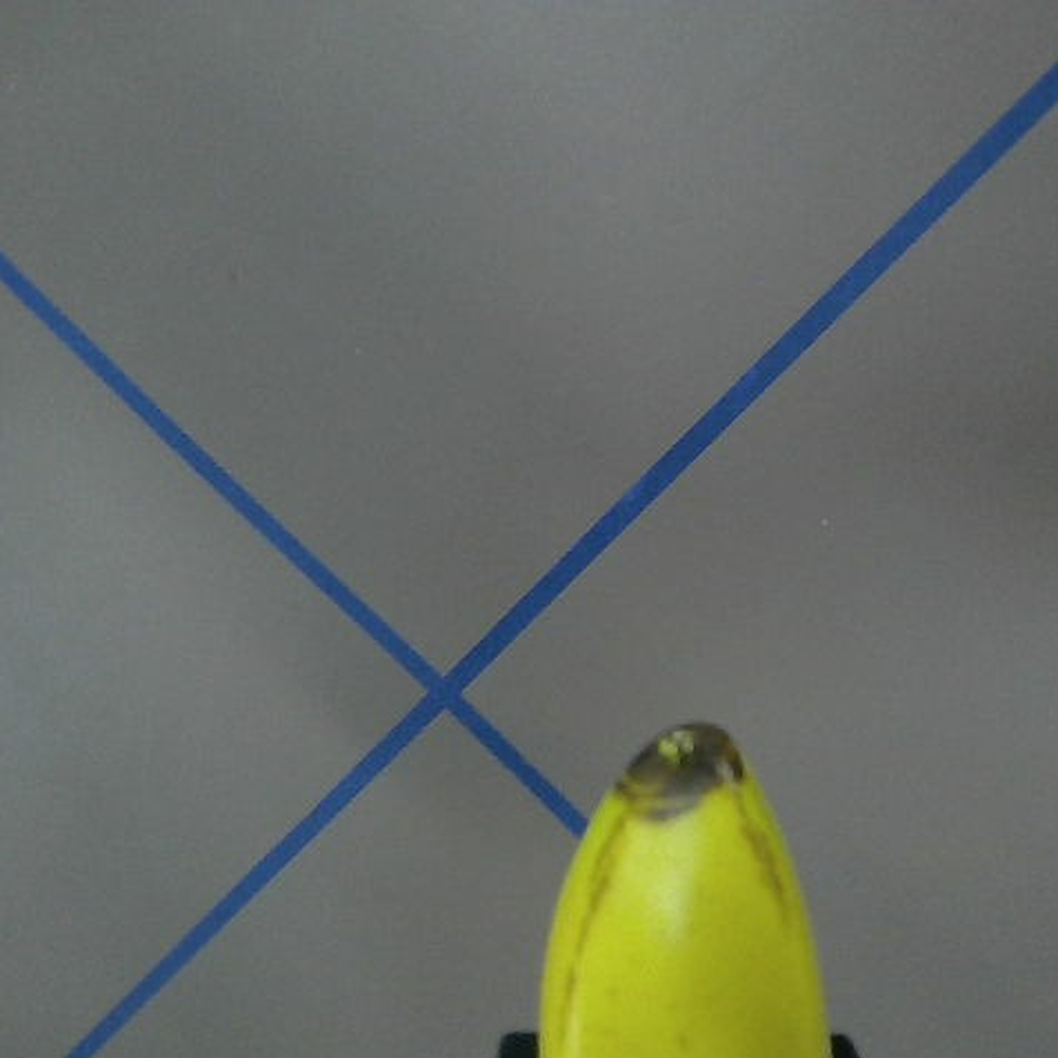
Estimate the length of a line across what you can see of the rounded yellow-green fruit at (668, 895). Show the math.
Actual span ~ 3.0 cm
Edge pixels: (561, 895), (801, 895)
Apparent span = 801 - 561 = 240 px
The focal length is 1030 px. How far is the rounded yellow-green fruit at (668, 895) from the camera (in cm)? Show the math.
Distance = focal length * actual span / apparent span = 1030 * 3.0 / 240 = 12.9 cm
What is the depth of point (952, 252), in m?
0.37
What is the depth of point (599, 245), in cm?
39.5
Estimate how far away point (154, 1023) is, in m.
0.52
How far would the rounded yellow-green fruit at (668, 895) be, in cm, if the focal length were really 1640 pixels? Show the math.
Distance = focal length * actual span / apparent span = 1640 * 3.0 / 240 = 20.5 cm
